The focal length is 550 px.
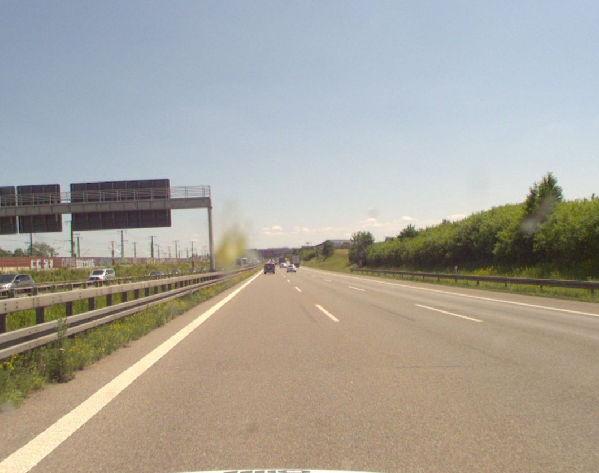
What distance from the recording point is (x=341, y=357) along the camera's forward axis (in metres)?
9.15

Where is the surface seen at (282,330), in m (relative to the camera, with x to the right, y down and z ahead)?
(-0.46, 2.23, 13.09)

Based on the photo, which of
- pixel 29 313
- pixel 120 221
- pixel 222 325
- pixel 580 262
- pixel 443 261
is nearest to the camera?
pixel 29 313

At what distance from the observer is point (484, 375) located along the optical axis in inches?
302

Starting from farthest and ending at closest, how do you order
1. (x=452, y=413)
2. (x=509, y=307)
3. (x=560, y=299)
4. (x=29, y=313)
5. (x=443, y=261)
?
(x=443, y=261) → (x=560, y=299) → (x=509, y=307) → (x=29, y=313) → (x=452, y=413)

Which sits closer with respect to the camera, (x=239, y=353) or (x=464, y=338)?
(x=239, y=353)

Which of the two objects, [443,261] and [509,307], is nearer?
[509,307]

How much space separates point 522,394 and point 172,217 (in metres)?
44.5

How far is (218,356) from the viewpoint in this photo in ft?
30.3

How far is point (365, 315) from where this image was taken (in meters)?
17.0

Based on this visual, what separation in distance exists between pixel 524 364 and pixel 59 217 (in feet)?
154

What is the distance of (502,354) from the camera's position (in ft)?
31.1

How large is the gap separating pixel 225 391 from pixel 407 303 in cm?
1621

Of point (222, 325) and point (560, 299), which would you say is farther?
point (560, 299)

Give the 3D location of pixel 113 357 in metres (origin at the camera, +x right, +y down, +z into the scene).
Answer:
(-3.25, 2.07, 9.14)

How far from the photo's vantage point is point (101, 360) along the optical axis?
8891 mm

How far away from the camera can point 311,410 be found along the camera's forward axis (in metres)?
5.77

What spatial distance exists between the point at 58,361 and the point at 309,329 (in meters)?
6.97

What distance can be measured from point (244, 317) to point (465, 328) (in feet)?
21.1

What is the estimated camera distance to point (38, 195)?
47.9m

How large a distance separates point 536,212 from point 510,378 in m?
44.2

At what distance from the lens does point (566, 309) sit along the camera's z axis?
1837 cm

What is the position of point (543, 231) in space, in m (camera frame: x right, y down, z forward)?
(18.51, -0.30, 43.92)
